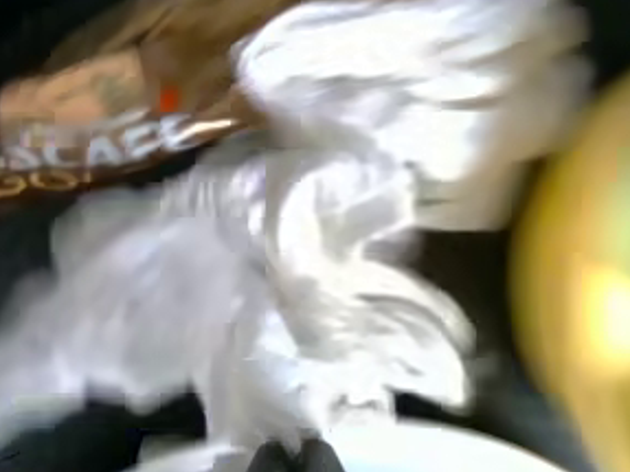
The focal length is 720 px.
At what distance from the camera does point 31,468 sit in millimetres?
148

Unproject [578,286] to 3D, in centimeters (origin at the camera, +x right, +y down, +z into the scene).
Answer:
(4.6, 0.9, 12.5)

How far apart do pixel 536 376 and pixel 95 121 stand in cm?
11.1

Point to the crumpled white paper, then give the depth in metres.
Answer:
[321, 249], 0.126 metres

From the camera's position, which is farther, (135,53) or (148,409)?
(148,409)

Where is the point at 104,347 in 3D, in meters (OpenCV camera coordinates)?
(-0.042, 0.022, 0.140)

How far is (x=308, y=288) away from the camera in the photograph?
0.127 metres

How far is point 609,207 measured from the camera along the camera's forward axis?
122 millimetres

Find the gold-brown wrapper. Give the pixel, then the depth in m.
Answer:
[104,108], 0.118 m

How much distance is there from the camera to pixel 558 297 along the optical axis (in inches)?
5.22

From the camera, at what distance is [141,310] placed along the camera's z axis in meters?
0.136

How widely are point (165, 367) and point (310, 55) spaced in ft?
0.211

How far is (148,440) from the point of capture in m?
0.151

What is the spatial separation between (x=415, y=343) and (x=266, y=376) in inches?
1.14

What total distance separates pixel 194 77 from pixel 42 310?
59 mm

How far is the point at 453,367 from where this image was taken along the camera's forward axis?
0.138 metres

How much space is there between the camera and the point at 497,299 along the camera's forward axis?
0.162 meters

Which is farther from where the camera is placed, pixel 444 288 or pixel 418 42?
pixel 444 288
